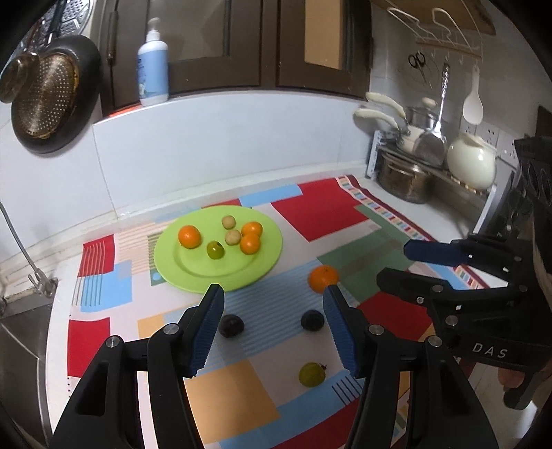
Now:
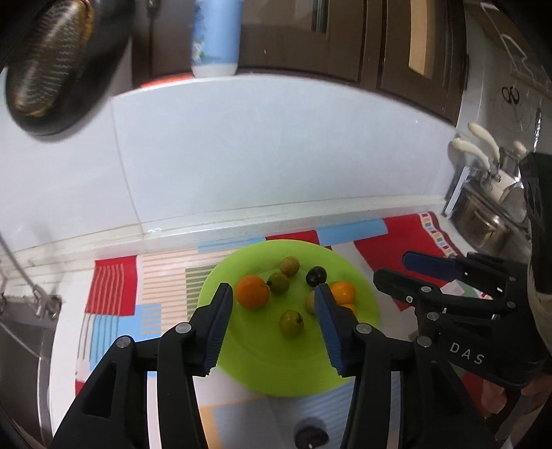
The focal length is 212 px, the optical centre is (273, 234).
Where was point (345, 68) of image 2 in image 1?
[248, 78]
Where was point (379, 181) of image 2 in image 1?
[287, 155]
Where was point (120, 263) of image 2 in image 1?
[102, 241]
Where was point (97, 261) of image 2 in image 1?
[84, 244]
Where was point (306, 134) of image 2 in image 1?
[217, 131]
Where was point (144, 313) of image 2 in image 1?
[120, 269]
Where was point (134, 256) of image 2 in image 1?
[111, 235]
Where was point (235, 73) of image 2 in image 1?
[167, 99]
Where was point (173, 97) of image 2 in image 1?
[130, 121]
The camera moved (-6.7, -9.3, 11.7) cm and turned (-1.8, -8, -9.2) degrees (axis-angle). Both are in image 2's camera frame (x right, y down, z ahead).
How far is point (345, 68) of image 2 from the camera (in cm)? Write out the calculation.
Same point in image 1: (248, 78)
Lens distortion: too large to triangulate
Depth ≈ 25.8 cm
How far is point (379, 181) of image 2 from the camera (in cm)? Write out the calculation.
Same point in image 1: (287, 155)
Lens distortion: too large to triangulate
Depth ≈ 35.1 cm
